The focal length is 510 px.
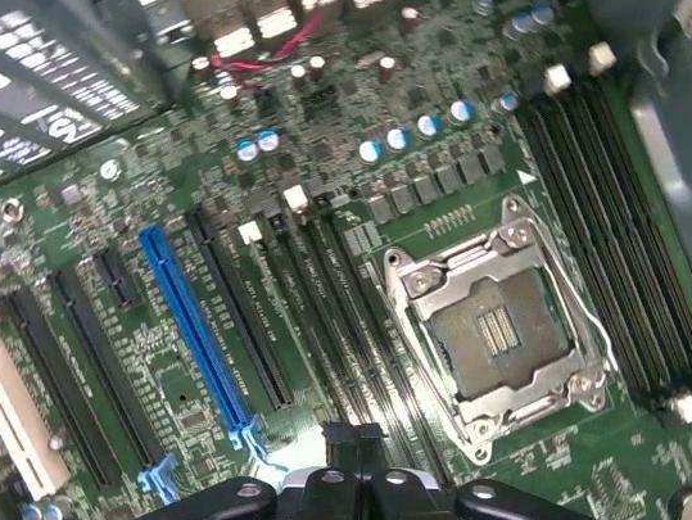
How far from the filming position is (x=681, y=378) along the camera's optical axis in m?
0.22

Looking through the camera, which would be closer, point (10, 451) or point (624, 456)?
point (10, 451)

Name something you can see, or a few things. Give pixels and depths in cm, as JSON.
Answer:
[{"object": "CPU socket", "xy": [494, 329], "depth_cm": 21.9}]

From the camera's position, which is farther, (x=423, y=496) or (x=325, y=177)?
(x=325, y=177)

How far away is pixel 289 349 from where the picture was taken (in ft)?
0.70

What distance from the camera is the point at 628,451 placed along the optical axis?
0.739ft

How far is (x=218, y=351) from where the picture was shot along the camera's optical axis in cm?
21.0

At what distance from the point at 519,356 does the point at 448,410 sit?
39 millimetres

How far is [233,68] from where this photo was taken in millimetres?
208

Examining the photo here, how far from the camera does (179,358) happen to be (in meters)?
0.21

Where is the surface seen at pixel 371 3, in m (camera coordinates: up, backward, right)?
(0.093, -0.187, 0.009)

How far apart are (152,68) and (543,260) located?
0.18 metres

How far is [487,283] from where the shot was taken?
0.22m

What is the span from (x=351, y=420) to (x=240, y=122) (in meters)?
0.14

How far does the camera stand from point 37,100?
15.8cm

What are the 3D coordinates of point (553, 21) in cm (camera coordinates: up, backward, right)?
(10.2, -22.0, 8.9)

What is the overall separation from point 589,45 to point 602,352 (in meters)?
0.13
